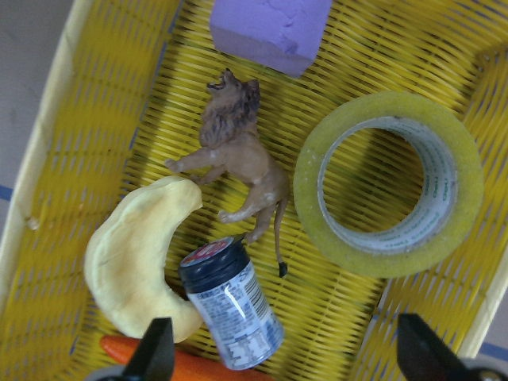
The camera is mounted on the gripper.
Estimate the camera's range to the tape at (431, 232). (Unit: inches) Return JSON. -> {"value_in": 8.9}
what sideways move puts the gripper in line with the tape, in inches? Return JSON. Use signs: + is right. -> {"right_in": 3.7}
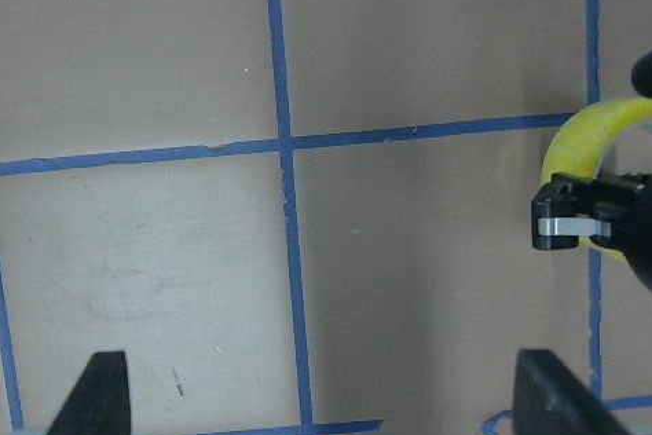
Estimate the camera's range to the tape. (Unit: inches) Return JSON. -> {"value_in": 16.3}
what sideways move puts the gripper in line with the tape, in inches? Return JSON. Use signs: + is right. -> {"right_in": 7.0}
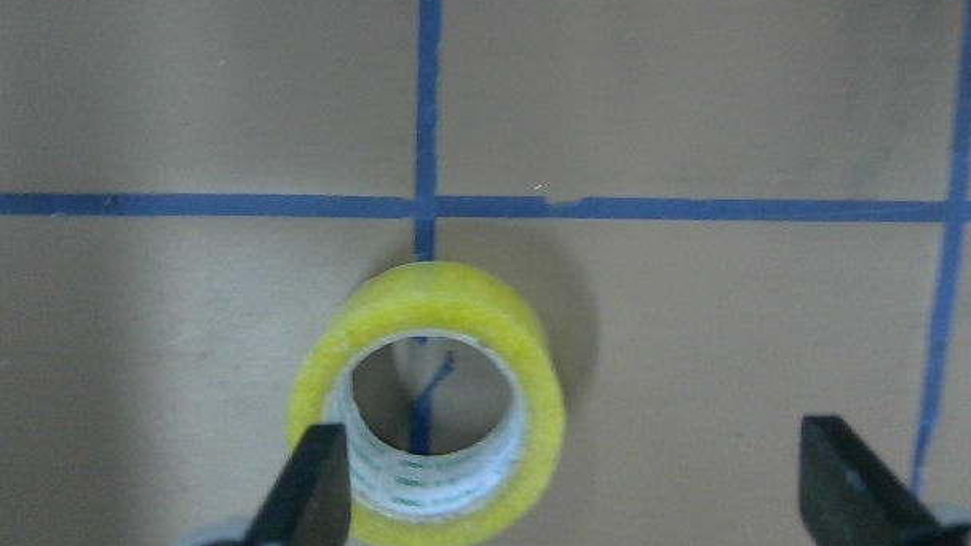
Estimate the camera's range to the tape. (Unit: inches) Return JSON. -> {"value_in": 12.3}
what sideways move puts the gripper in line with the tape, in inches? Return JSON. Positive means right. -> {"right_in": -1.6}
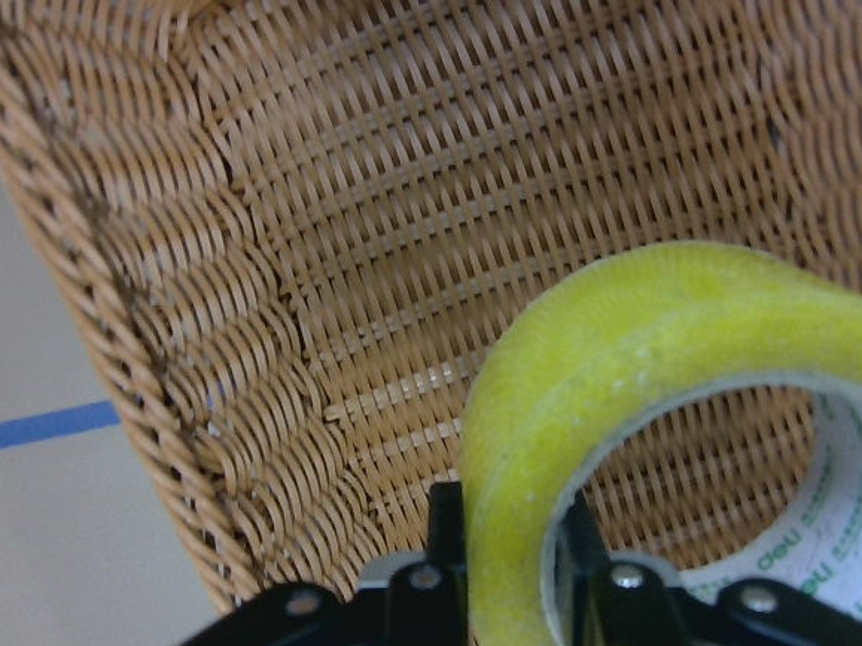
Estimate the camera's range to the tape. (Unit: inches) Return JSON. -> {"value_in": 4.9}
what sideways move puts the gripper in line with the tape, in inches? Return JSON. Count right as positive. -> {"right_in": 1.0}
